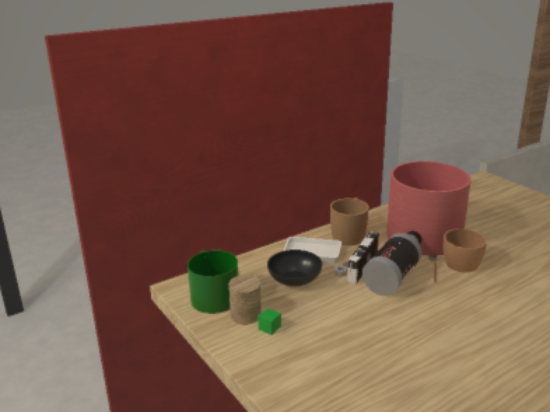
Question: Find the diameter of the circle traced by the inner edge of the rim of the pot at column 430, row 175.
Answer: ~135 mm

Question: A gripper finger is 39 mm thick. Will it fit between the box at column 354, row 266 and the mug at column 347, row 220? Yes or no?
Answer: no

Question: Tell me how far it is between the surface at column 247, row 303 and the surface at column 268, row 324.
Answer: ~44 mm

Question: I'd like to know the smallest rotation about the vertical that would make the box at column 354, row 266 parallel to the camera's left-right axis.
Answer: ~63°

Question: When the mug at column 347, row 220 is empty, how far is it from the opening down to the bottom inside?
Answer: ~63 mm

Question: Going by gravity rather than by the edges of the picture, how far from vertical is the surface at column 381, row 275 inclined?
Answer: ~0°

